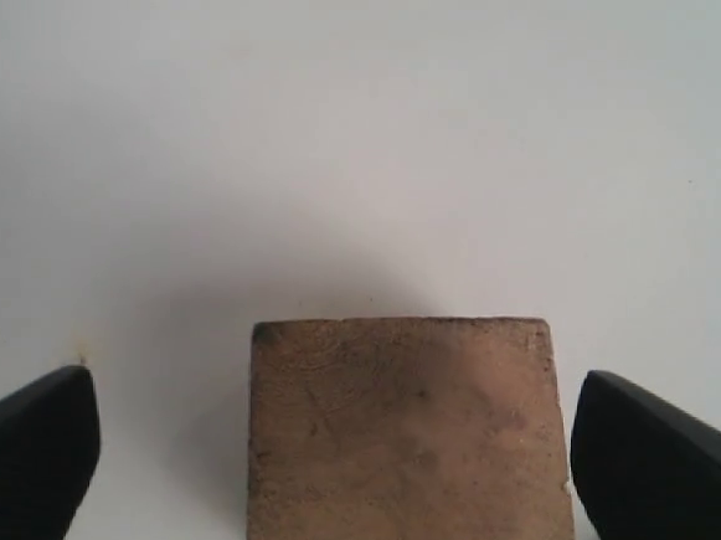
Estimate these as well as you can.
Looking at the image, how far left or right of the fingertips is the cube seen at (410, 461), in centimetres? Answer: right: 1.9
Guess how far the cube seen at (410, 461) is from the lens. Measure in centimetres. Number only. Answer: 14.9
